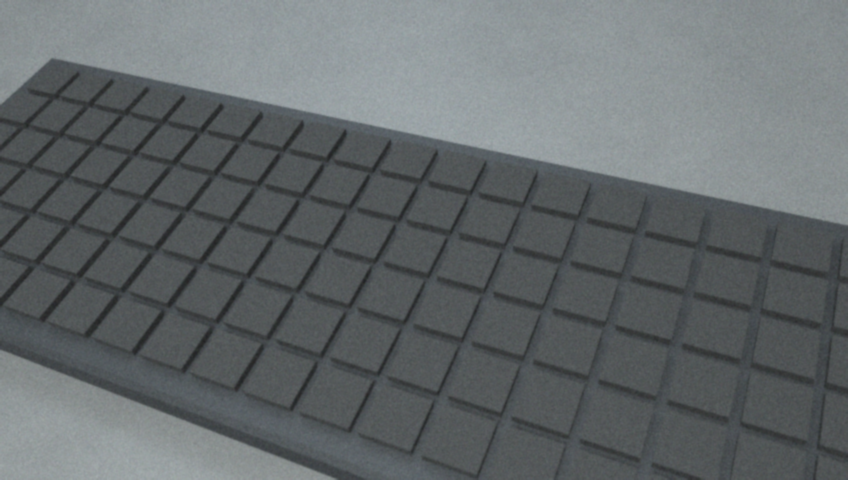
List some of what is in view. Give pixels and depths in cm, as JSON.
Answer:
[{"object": "keyboard", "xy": [412, 294], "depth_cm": 24.1}]

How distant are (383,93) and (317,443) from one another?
0.168 metres

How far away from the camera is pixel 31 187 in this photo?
29.3 centimetres

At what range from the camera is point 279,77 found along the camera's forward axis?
0.348m

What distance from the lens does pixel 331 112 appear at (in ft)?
1.076

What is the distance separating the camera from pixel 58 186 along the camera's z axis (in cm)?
29.5

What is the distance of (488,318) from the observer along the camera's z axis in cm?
23.2

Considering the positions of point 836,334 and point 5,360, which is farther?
point 5,360

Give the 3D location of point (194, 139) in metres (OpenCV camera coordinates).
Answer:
(-0.090, -0.039, 0.303)

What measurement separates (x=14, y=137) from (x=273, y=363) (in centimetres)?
16.9

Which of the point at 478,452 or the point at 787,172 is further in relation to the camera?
the point at 787,172

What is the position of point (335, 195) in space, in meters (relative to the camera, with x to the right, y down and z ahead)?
(-0.031, -0.016, 0.272)

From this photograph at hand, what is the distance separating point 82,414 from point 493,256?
0.460ft

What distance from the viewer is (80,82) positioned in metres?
0.333

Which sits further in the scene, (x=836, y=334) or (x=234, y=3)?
(x=234, y=3)

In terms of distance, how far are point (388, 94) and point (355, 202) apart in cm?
7.7

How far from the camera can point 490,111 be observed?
0.317 m

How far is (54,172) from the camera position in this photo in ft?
0.978
